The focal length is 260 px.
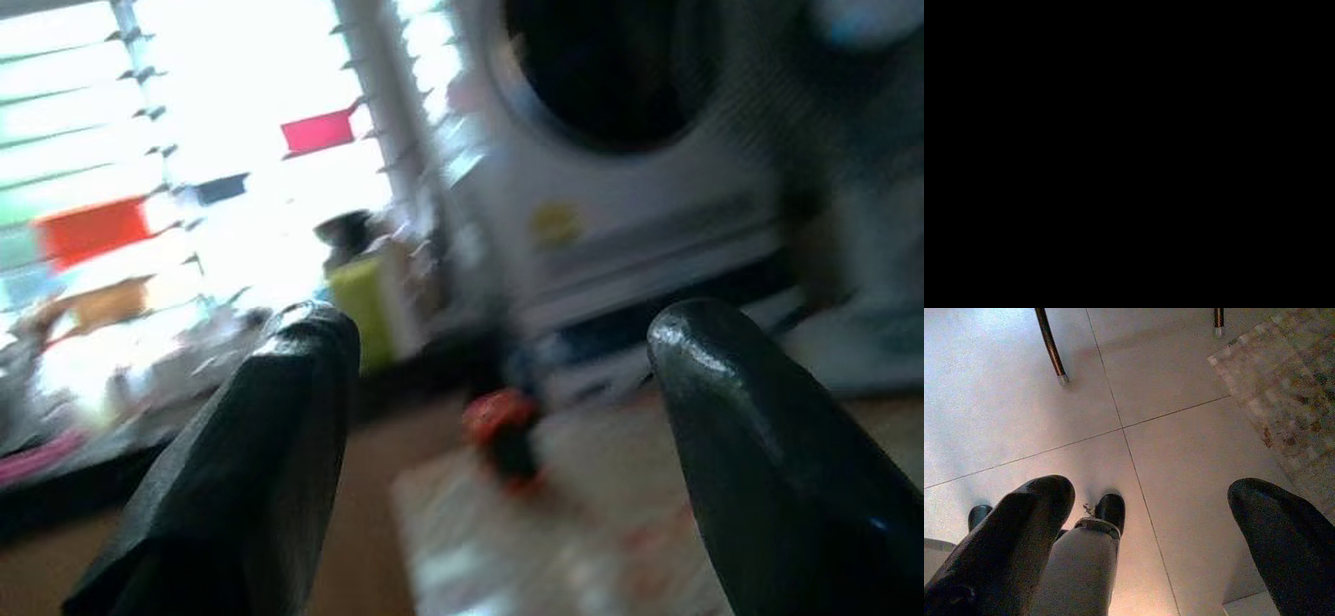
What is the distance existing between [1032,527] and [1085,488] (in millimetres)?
562

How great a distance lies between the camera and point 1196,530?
0.617 metres

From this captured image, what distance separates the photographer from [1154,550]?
617 mm

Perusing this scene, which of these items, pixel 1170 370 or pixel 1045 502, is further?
pixel 1170 370

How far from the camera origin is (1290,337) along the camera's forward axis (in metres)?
0.664

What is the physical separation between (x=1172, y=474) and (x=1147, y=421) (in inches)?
5.57

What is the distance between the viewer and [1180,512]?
619mm

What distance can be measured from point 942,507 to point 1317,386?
0.973 meters

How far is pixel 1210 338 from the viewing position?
2.129ft

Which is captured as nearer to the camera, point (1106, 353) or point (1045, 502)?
point (1045, 502)

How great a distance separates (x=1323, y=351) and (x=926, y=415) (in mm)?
1007

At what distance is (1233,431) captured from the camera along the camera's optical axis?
0.641 metres

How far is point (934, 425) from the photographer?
0.632 m

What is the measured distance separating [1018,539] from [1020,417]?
62.5 cm

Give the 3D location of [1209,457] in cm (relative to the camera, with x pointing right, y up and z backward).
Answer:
(19.3, 0.5, -62.9)

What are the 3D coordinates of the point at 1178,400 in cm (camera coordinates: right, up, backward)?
(11.9, 14.2, -63.3)

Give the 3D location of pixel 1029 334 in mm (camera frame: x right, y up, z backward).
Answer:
(-247, 306, -635)

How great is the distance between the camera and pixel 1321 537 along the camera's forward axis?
0.062 meters

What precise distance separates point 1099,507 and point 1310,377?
2.035ft

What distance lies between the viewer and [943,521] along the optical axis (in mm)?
620

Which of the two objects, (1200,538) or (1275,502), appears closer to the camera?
(1275,502)
